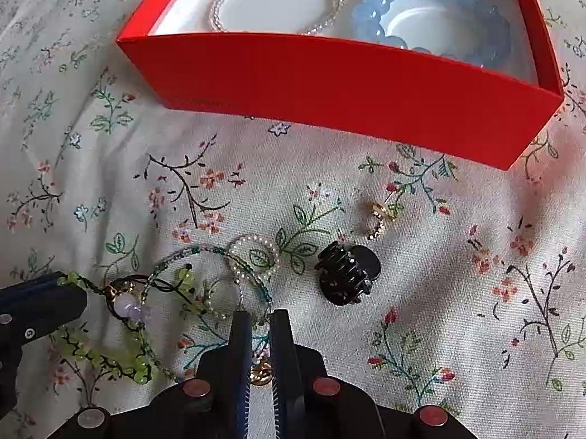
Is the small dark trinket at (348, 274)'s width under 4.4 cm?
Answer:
yes
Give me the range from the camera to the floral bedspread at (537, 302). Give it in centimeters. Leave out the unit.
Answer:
10.6
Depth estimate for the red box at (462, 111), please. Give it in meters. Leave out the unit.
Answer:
0.104
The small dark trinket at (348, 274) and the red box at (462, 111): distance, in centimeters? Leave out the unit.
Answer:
7.5
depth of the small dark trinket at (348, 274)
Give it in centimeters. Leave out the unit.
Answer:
12.1
